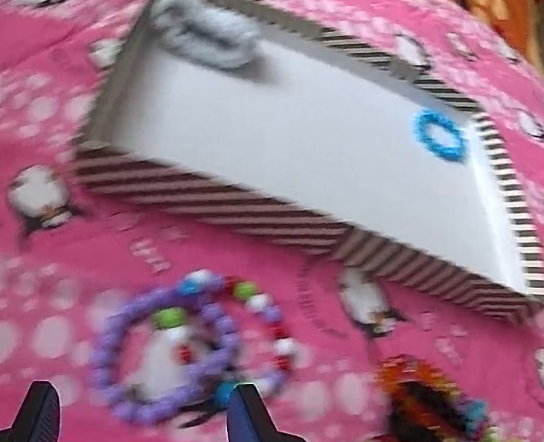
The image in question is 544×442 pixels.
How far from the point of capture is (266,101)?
34.0 cm

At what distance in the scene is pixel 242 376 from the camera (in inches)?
8.26

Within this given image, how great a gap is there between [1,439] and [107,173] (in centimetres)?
16.8

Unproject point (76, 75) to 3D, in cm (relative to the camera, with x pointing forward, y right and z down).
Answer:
(28.5, -12.7, -10.4)

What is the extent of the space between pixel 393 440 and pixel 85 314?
0.17 meters

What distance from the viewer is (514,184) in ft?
1.20

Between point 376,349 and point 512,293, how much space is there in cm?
11.0

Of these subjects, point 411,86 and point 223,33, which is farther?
point 411,86

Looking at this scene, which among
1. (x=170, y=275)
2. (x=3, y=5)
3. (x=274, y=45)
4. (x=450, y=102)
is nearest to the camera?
(x=170, y=275)

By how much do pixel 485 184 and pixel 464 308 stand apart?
0.486 feet

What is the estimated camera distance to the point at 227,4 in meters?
0.37

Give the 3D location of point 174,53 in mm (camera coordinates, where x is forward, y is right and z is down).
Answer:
(337, -69, -132)

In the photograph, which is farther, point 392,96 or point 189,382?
point 392,96

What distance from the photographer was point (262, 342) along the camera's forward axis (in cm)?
22.4

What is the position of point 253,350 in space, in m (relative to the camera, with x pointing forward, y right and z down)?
(0.220, -0.008, 0.063)

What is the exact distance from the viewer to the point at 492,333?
301 millimetres

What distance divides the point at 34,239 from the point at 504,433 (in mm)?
312

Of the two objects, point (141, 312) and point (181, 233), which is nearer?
point (141, 312)

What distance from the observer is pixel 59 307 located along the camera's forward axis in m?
0.19

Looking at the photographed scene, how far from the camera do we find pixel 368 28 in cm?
48.7

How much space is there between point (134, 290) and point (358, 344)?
126mm

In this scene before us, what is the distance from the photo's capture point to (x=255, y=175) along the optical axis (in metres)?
0.29

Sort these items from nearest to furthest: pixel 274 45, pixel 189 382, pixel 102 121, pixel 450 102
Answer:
pixel 189 382 < pixel 102 121 < pixel 274 45 < pixel 450 102
